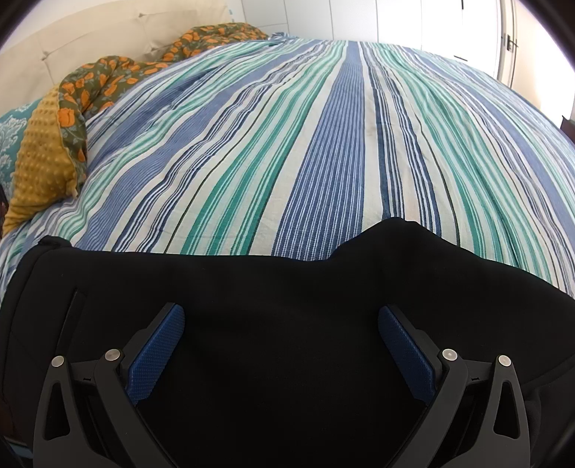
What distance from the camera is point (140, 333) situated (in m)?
0.077

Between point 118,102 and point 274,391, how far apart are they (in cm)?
49.3

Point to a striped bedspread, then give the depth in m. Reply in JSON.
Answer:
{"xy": [320, 142], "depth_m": 0.195}

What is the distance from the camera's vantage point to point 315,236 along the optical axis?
133mm

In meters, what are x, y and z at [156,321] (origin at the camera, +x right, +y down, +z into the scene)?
(-0.059, 0.039, 0.087)

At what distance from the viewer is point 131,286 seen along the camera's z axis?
4.38 inches

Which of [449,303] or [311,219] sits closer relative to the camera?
[449,303]

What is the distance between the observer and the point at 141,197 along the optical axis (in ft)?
0.571

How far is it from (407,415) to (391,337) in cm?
3.8

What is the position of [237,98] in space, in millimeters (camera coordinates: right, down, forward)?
(-71, -197, 290)

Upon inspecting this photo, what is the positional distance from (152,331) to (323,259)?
9.1cm

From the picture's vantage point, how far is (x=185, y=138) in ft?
0.777

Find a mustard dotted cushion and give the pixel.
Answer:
(42, 165)

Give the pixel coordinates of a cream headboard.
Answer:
(97,34)

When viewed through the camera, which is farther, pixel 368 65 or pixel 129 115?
pixel 368 65

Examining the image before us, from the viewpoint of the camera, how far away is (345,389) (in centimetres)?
7.8

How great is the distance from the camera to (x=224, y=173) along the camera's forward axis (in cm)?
17.9

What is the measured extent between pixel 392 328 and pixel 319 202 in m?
0.090

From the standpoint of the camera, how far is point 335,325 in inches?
3.91

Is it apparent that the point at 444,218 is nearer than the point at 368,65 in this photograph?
Yes
